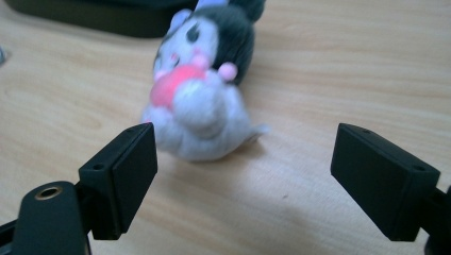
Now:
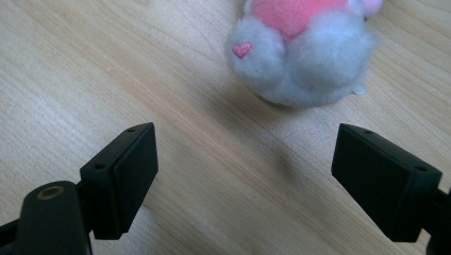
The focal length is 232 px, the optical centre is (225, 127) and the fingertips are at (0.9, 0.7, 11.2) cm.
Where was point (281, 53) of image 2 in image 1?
[172, 119]
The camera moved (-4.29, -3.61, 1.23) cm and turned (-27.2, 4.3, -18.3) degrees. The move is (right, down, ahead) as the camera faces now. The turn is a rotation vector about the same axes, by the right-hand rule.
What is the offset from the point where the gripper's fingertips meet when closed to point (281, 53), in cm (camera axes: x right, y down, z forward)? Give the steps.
In image 1: (172, 119)
Lens distortion: small
Without the rotation = (172, 119) rotated by (27.2, -4.3, 18.3) degrees = (169, -26)
Parallax in x = 169 - 281 = -112 px
Pixels from centre = 169 - 225 = -56 px
Depth = (focal length · move right - pixels from centre · move ahead) / parallax = (232 · (-4.29) - (-56) · 1.23) / (-112) = (-995.28 - (-68.88)) / (-112) = -926.4 / (-112) = 8.3 cm
Right of the camera = (x - centre x) · depth / focal length = (281 - 225) · 8.3 / 232 = 2.0 cm
Down from the camera = (y - centre y) · depth / focal length = (53 - 127) · 8.3 / 232 = -2.6 cm
From the fingertips = (right, down, depth) - fingertips = (2.0, -2.6, 8.3) - (0.9, 0.7, 11.2) = (1.1, -3.3, -2.9) cm
Between the fingers? no
